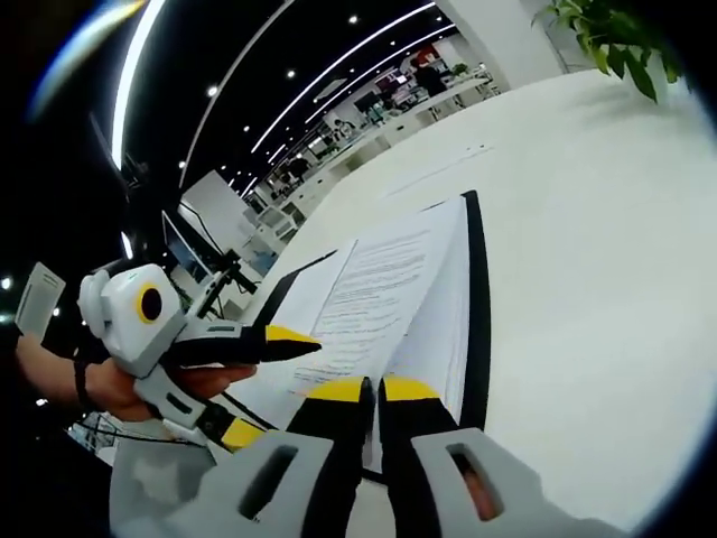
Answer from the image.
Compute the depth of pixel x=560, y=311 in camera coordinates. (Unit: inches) I'd estimate 4.6 inches.
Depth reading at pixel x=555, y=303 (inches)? It's about 4.8 inches away.
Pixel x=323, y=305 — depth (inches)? Looks like 12.4 inches.
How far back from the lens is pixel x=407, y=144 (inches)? It's roughly 31.6 inches from the lens.
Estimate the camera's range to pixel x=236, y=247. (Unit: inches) Somewhere near 155.5 inches.
